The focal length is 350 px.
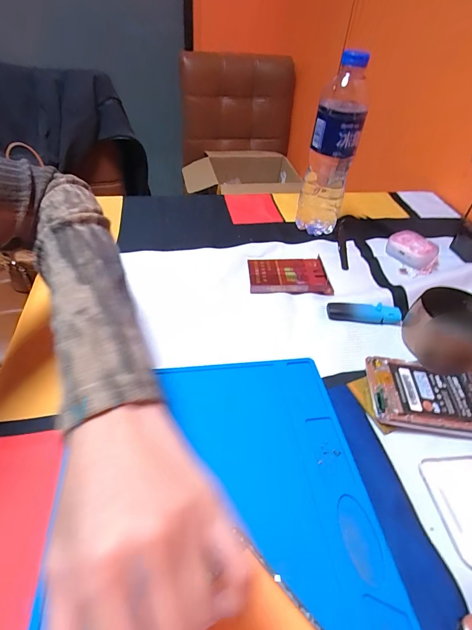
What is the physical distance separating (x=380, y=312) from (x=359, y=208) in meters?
0.273

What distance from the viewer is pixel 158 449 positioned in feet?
0.565

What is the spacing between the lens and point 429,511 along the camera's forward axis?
0.269 metres

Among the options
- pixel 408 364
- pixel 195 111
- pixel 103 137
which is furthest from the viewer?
pixel 195 111

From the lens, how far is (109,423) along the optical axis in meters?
0.178

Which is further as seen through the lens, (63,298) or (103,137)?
(103,137)

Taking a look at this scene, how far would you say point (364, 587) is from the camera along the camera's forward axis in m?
0.230

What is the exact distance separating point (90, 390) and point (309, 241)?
425 millimetres

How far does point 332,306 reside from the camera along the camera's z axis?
419mm

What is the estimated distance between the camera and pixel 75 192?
29.5cm

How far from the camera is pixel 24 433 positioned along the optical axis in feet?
0.962

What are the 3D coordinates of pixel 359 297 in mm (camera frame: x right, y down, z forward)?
(154, -22, 441)

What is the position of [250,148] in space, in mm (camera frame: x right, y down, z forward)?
(56, -643, 1367)

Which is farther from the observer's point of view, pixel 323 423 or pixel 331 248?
pixel 331 248

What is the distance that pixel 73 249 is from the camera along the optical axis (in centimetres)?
25.5

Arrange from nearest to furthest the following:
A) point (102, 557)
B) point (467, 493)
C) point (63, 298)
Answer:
point (102, 557), point (63, 298), point (467, 493)

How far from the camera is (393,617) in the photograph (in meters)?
0.219

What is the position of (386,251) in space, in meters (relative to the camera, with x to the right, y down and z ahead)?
(0.228, -0.096, 0.537)

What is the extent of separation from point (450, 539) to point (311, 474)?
0.104m

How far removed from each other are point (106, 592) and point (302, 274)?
38.7 centimetres

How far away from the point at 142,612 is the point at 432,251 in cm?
52.3

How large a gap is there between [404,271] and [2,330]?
31.10 inches

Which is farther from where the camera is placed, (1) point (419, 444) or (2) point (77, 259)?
(1) point (419, 444)
